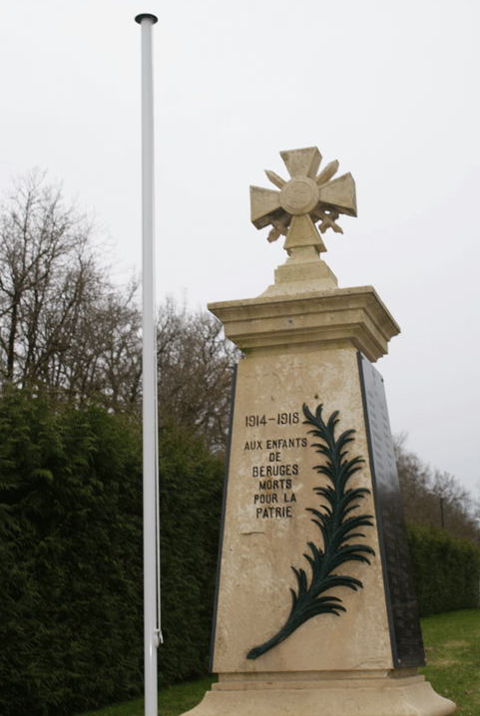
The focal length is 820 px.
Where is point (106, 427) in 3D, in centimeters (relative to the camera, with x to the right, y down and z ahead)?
(-139, 72, 851)

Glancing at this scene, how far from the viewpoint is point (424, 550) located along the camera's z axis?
21320mm

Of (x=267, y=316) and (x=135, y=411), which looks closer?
(x=267, y=316)

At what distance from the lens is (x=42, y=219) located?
701 inches

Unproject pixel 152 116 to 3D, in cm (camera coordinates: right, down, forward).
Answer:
(-49, -134, 452)

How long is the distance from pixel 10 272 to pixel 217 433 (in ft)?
23.6

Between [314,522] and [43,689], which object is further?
[43,689]

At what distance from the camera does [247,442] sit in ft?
15.7

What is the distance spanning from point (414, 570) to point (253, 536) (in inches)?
677

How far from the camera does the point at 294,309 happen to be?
15.8 ft

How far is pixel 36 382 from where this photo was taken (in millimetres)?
12239

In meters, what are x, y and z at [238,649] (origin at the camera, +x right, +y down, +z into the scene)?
(-0.01, 1.58, 4.42)

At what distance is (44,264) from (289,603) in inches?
564

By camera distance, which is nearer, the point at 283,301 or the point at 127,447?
the point at 283,301

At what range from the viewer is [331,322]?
4765mm

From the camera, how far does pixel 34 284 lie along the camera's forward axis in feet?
55.6

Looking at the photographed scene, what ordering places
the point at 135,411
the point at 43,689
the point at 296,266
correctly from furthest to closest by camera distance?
the point at 135,411 > the point at 43,689 > the point at 296,266

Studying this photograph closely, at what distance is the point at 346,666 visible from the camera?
422 cm

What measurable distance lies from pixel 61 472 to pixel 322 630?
13.1 ft

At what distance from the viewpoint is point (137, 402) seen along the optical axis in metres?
19.7

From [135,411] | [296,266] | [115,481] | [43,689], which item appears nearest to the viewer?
[296,266]

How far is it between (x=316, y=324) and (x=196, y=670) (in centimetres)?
654

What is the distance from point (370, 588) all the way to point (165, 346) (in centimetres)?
1938
